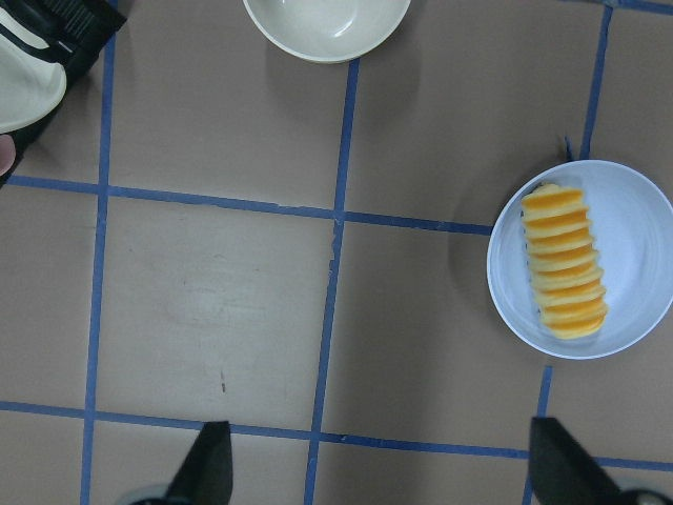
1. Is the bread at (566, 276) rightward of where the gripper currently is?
Yes.
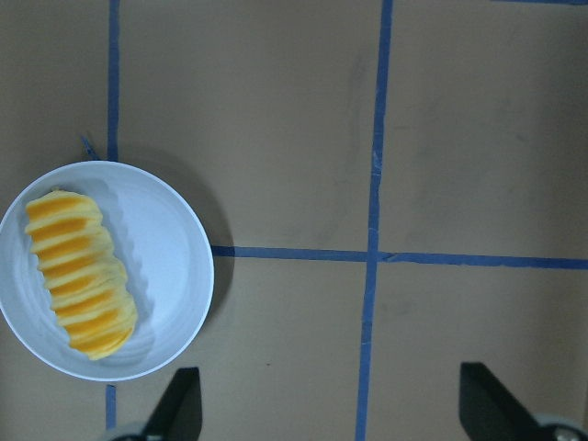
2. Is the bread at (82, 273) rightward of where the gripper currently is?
No.
